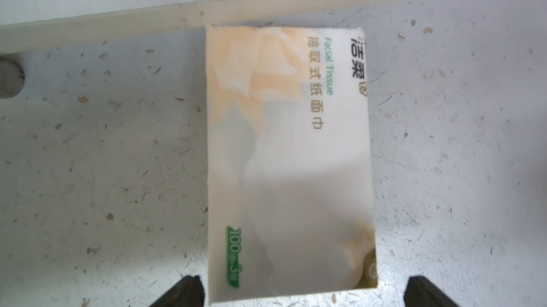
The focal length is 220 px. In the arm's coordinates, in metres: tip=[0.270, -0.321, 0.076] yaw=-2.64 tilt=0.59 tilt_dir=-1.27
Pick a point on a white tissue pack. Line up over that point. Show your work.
White tissue pack: pixel (291, 173)
Spot straight below the gripper: (293, 248)
Gap right in the image ≈ -0.006 m
Gap up in the image ≈ 0.048 m
Image right, in the arm's axes = (cos(yaw), sin(yaw)) = (cos(-2.64), sin(-2.64)) = (-0.877, -0.481)
Image up, in the arm's axes = (-sin(yaw), cos(yaw)) = (0.481, -0.877)
Move = gap right * image right + gap up * image up = -0.006 * (-0.877, -0.481) + 0.048 * (0.481, -0.877) = (0.028, -0.039) m
Target = tip + move = (0.270, -0.321) + (0.028, -0.039) = (0.298, -0.360) m
Distance to move = sqrt(0.028^2 + (-0.039)^2) = 0.048 m
Lined up before moving (within 0.02 m)? 0.048 >= 0.02, so no
